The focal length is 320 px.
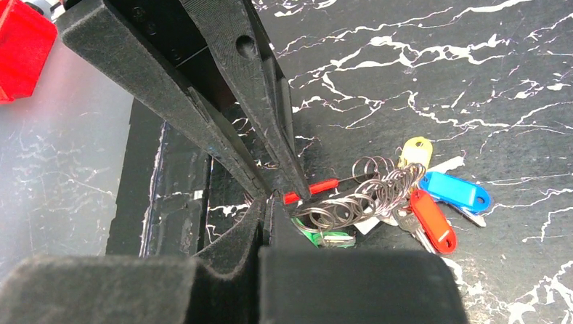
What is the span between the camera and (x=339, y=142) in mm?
288

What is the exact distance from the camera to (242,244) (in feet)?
0.286

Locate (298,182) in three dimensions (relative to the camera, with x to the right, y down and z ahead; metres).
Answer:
(0.006, 0.010, 0.155)

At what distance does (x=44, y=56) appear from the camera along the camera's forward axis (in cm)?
55.1

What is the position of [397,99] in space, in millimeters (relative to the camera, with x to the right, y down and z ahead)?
(99, -56, 283)

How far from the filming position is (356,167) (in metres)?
0.274

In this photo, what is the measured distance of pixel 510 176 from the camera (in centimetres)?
22.9

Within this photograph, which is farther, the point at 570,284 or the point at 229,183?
the point at 229,183

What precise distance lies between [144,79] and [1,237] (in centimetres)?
46.1

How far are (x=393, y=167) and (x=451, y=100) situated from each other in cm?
7.5

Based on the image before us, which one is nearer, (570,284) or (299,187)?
(299,187)

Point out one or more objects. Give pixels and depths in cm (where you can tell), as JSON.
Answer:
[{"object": "yellow tag", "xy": [415, 151], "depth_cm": 24.5}, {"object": "blue tag", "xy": [454, 192], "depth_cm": 22.2}, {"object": "green tag", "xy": [319, 237]}, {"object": "red tag", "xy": [433, 224], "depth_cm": 22.0}]

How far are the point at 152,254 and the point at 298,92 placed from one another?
0.733ft

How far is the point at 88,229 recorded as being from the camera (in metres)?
0.361

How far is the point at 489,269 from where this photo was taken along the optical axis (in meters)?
0.213

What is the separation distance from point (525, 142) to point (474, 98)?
2.01 inches

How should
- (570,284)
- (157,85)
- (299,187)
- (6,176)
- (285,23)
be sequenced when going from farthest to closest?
(6,176) → (285,23) → (570,284) → (299,187) → (157,85)

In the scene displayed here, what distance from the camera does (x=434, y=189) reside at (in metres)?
0.228
